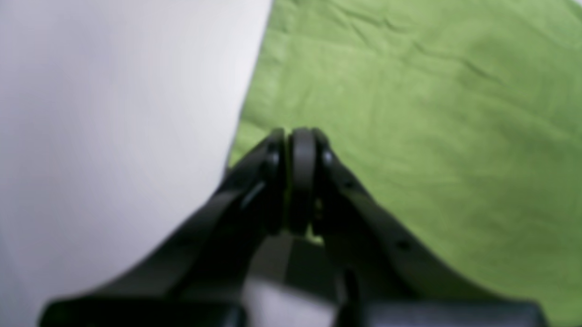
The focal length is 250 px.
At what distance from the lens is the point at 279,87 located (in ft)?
0.581

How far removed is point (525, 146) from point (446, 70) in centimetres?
9.4

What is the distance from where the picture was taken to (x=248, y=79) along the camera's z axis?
0.173 meters

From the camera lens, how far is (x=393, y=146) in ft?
0.621

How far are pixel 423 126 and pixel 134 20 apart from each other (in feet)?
0.712

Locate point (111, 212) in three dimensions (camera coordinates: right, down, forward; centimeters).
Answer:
(-10.5, 2.9, 14.9)

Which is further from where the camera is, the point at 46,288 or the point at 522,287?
the point at 522,287

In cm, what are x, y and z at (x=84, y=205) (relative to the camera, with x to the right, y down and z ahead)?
(-12.0, 2.4, 14.7)

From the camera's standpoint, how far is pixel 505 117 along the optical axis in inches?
8.33

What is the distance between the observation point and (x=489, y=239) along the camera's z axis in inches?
7.65

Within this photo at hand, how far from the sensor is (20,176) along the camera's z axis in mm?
143

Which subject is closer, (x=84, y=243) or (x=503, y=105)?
(x=84, y=243)

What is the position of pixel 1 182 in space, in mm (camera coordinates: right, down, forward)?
(-163, 10, 141)

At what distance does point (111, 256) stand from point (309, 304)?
0.122m

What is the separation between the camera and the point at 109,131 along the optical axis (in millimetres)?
154

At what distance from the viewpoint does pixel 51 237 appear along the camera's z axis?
0.142 metres

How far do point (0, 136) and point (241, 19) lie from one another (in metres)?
0.161

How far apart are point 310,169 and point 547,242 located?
9.35 inches

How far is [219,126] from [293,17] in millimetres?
98

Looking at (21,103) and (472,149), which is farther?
(472,149)

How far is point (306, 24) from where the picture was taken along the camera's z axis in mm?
187
